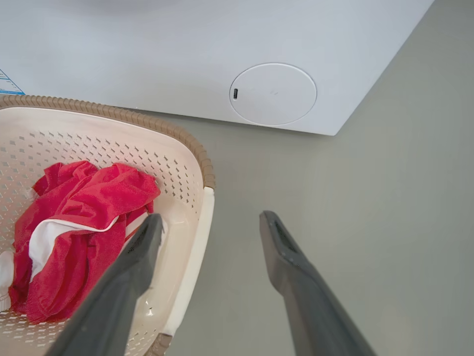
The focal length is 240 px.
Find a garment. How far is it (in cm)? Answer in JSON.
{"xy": [89, 209], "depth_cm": 24.6}
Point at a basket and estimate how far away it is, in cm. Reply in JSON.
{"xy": [23, 132], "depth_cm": 27.0}
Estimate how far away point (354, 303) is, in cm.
31.4
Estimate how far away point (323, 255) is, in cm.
34.0
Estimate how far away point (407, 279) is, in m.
0.325
